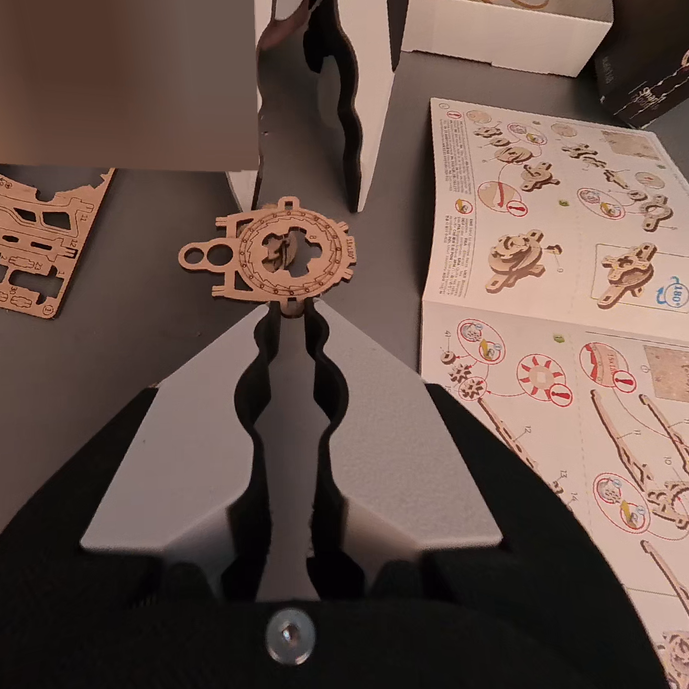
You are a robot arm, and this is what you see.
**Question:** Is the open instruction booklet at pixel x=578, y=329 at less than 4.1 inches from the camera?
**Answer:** No.

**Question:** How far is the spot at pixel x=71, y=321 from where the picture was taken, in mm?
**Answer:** 180 millimetres.

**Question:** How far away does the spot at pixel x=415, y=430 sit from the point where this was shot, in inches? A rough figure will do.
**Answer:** 3 inches.

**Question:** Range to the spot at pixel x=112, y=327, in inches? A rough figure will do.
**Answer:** 7 inches.

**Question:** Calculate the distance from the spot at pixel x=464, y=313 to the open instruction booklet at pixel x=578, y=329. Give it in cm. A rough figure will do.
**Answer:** 6 centimetres.

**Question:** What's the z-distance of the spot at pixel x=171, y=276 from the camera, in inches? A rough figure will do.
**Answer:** 8 inches.

